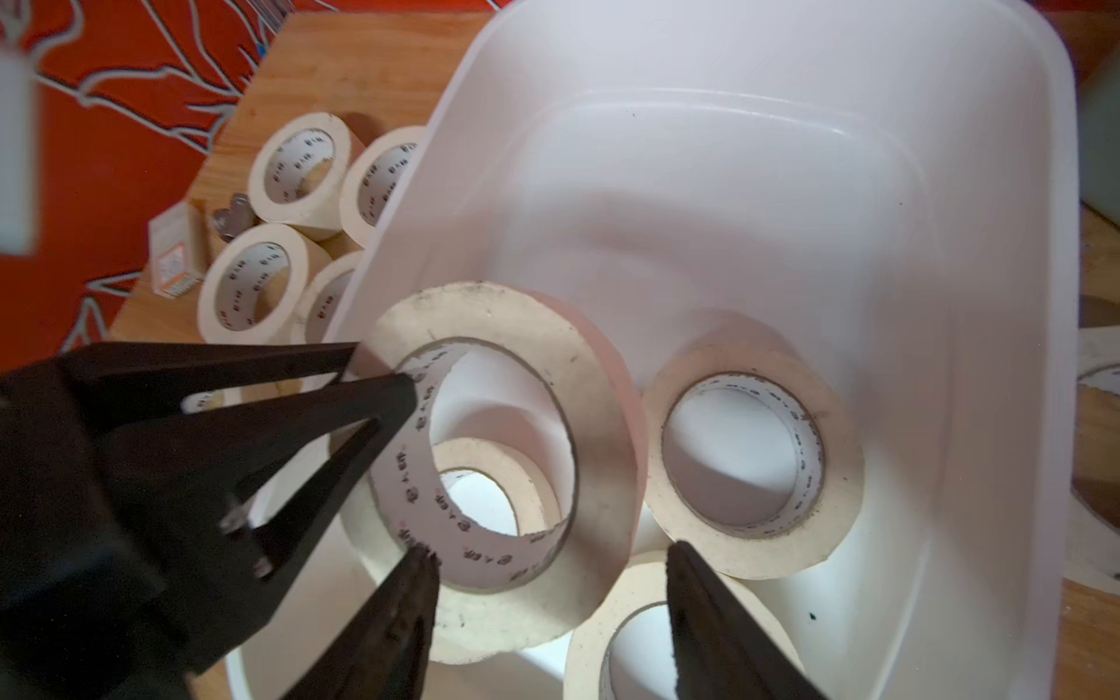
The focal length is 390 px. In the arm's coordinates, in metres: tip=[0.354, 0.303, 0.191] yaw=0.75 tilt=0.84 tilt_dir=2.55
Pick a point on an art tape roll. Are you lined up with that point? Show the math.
Art tape roll: pixel (772, 548)
Where the gripper would land, going straight down: (571, 551)
Gap right in the picture: about 0.081 m
Gap up in the picture: about -0.007 m
Picture right, in the arm's axes = (cos(yaw), sin(yaw)) = (cos(0.75), sin(0.75)) = (0.732, 0.682)
Picture up, in the arm's axes = (-sin(yaw), cos(yaw)) = (-0.682, 0.732)
Move = gap right * picture right + gap up * picture up = 0.081 * (0.732, 0.682) + (-0.007) * (-0.682, 0.732) = (0.064, 0.050) m
Goal = tip + move = (0.354, 0.303) + (0.064, 0.050) = (0.418, 0.353) m
Length of the move = sqrt(0.064^2 + 0.050^2) = 0.081 m
Lined up (within 0.02 m)? 0.081 >= 0.02, so no
